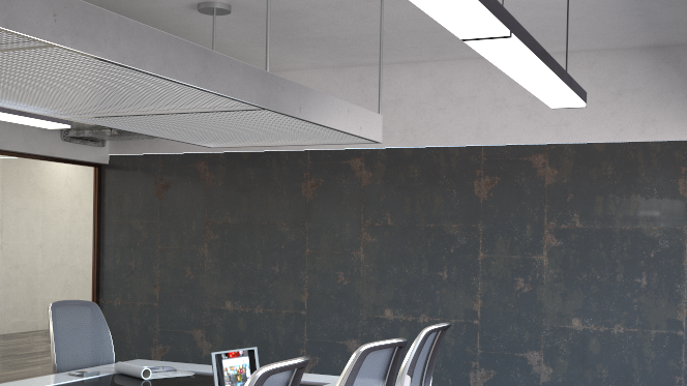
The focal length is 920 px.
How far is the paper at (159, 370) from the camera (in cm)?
580.8
